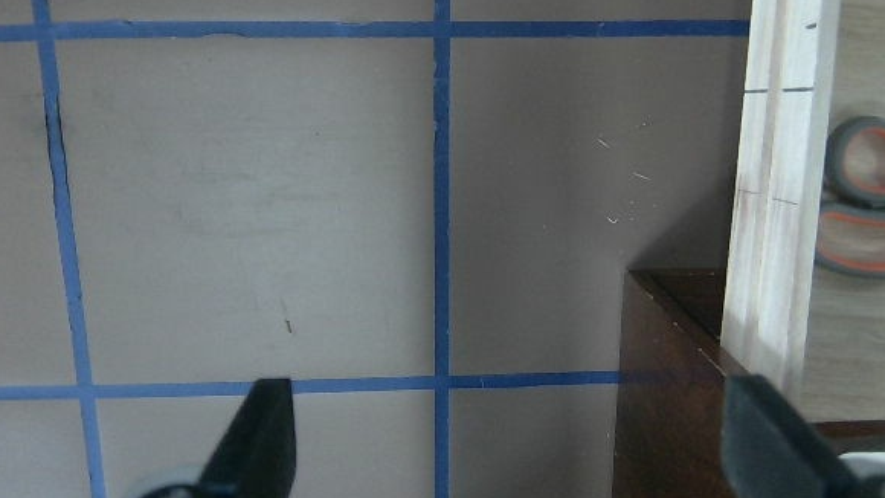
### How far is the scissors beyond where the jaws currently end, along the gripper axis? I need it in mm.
217 mm

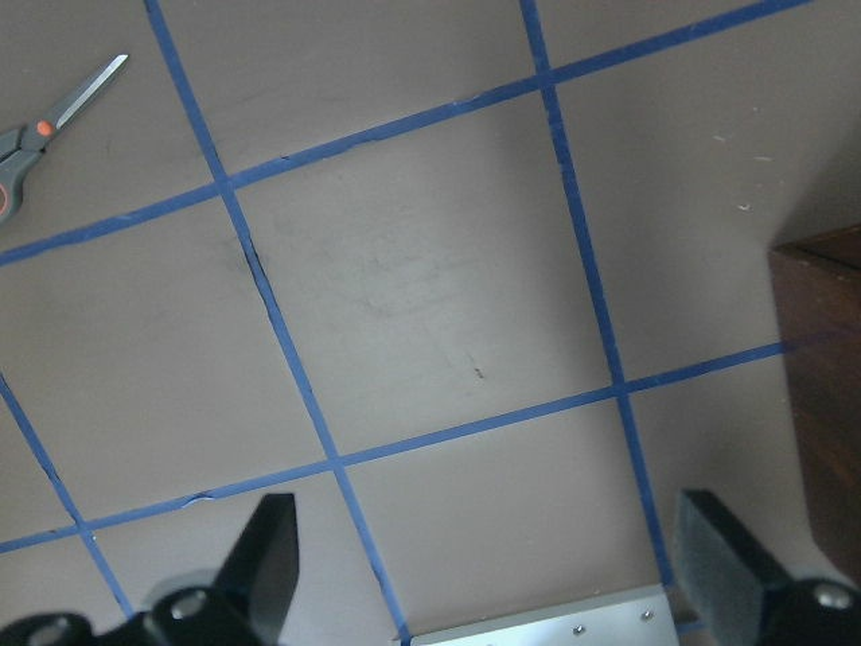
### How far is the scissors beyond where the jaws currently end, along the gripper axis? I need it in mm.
287 mm

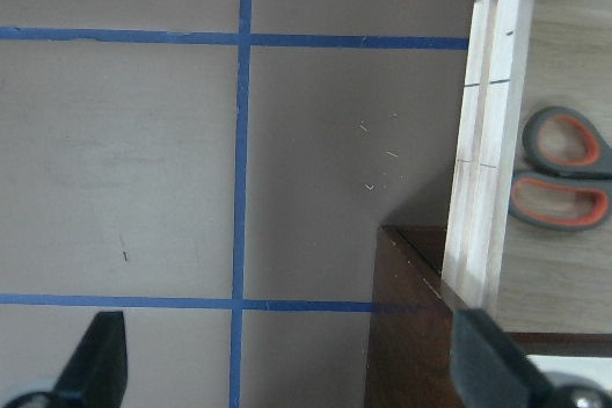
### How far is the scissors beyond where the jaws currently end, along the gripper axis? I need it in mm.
213 mm

